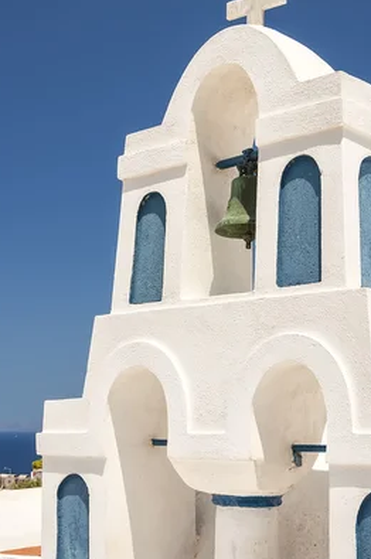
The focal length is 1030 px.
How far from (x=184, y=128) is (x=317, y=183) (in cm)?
177

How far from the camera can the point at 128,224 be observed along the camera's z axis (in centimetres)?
1017

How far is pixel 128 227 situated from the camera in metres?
10.2

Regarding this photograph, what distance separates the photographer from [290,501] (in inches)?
387

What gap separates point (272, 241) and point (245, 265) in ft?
4.80

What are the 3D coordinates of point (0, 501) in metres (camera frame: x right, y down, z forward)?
(-3.49, 4.19, 19.53)

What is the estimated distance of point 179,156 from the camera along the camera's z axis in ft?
32.1

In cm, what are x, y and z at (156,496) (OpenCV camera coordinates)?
(-29, 213, 1018)

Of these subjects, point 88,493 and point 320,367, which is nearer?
point 320,367

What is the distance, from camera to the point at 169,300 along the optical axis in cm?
956

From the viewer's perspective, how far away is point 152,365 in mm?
9422

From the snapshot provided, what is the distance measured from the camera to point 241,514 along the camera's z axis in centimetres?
915

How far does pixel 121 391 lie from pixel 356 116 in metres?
3.44

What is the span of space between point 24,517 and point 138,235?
1021 cm

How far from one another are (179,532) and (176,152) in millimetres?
3816

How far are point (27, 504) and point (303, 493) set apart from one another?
35.6 ft

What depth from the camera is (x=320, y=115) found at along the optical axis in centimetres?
867

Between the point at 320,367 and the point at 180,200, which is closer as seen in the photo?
the point at 320,367

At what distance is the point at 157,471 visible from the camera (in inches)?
403

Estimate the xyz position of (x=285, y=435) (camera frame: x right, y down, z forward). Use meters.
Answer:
(0.87, 1.35, 9.00)

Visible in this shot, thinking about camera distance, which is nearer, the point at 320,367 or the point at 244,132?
the point at 320,367
